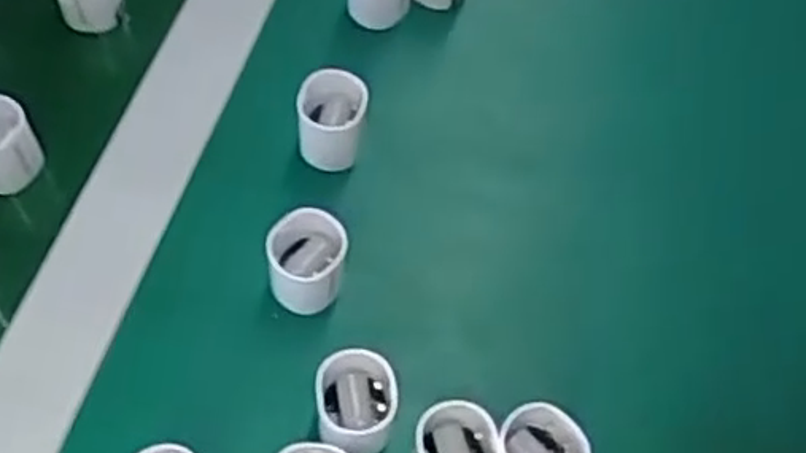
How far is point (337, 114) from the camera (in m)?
0.422
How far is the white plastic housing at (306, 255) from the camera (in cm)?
40.0
